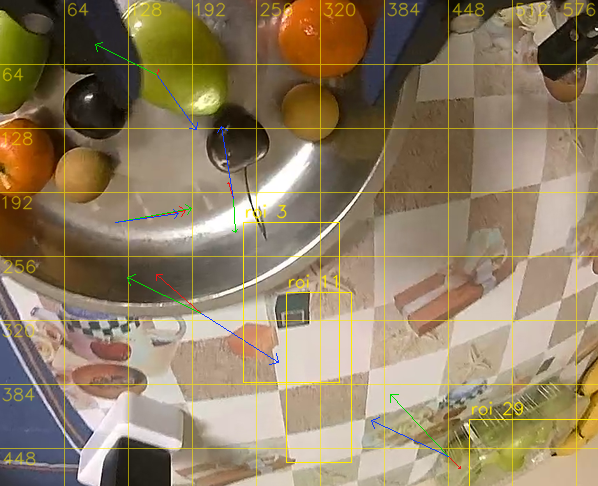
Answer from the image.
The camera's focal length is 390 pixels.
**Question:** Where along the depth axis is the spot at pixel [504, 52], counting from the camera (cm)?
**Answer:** 18.7 cm

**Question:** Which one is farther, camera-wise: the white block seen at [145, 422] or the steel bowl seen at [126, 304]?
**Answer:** the white block

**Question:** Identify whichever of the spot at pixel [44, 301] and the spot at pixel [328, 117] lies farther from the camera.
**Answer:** the spot at pixel [44, 301]

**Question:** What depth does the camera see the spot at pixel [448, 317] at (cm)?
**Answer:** 26.9 cm

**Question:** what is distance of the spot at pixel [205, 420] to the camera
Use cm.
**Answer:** 26.8 cm

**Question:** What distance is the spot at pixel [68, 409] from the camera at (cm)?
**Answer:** 23.9 cm

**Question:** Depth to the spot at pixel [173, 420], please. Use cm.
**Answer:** 24.5 cm

